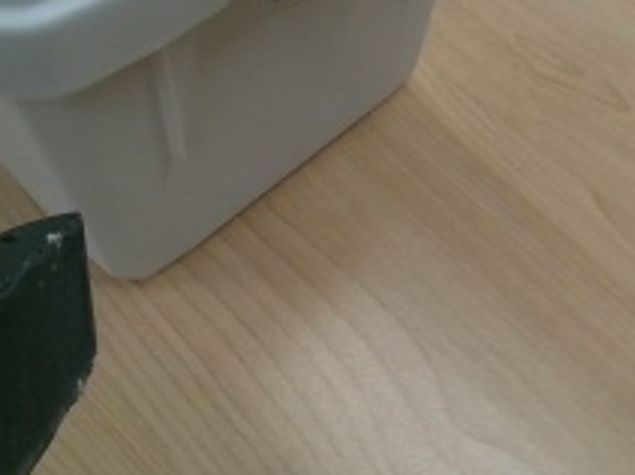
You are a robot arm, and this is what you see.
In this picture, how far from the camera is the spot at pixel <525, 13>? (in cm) 30.8 cm
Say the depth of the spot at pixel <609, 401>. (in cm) 22.0 cm
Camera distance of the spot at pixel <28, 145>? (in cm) 16.8 cm
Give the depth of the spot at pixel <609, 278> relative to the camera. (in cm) 24.2 cm
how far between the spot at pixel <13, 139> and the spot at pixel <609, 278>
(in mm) 207 mm
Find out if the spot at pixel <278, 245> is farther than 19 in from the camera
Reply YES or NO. NO
